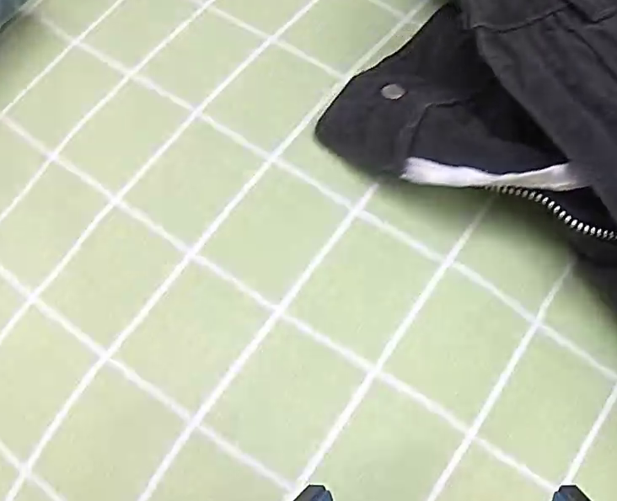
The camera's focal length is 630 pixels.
pixel <11, 455>-pixel <70, 168> closer to camera = Pixel <11, 455>
range pixel <244, 253> to pixel <516, 391> = 0.104 m
which nearer pixel <358, 121> vs pixel <47, 477> = Pixel <47, 477>
pixel <210, 113> distance from viewpoint = 0.240 m
Distance (pixel <210, 113>, pixel <358, 121>) = 0.058 m
